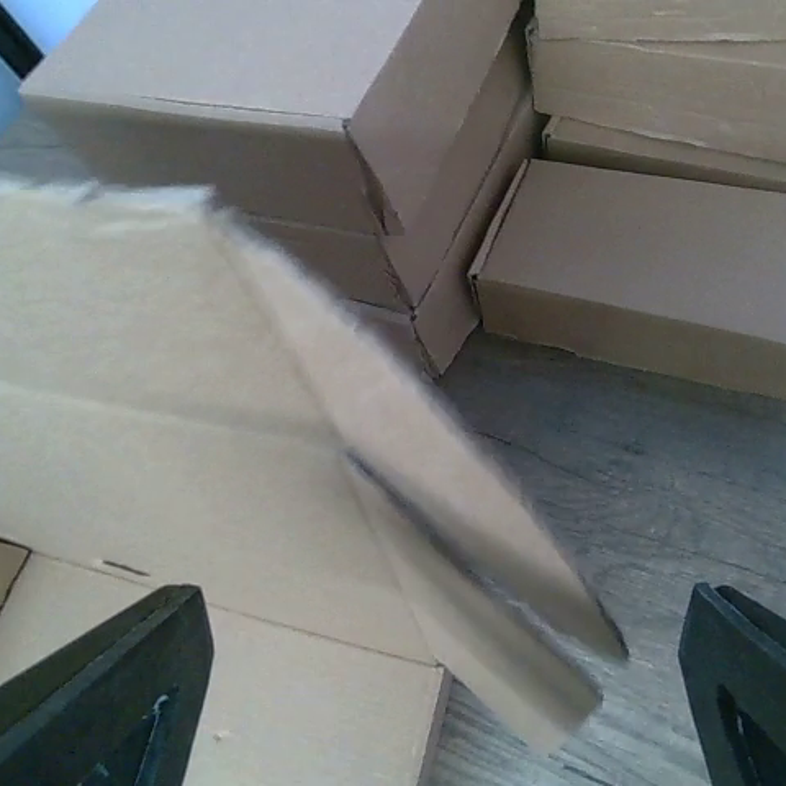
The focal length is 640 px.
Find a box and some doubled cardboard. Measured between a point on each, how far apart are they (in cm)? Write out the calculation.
Box: pixel (703, 282), depth ≈ 32.1 cm
Doubled cardboard: pixel (778, 113), depth ≈ 32.2 cm
Difference across the image ≈ 9.5 cm
Depth difference = 32.2 − 32.1 = 0.1 cm
Straight-line distance = √(difference across the image² + depth difference²) = √(9.5² + 0.1²) = 9.5 cm
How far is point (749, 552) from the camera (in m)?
0.307
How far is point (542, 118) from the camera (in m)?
0.411
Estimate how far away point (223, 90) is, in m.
0.260
